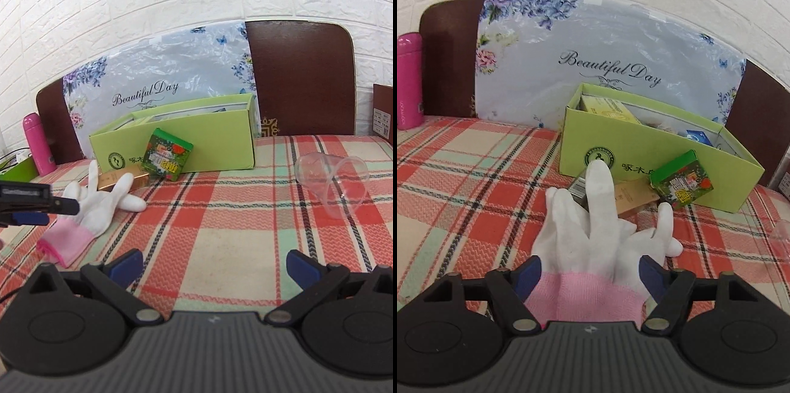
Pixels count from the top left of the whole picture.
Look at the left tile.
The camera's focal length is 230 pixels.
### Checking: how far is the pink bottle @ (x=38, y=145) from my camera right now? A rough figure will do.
roughly 54 centimeters

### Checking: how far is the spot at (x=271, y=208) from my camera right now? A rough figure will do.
roughly 24 centimeters

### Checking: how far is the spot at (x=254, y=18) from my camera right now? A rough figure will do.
roughly 33 centimeters

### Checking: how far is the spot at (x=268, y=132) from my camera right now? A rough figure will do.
roughly 43 centimeters

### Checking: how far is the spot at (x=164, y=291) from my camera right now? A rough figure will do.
roughly 17 centimeters

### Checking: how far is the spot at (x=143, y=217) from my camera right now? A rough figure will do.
roughly 27 centimeters

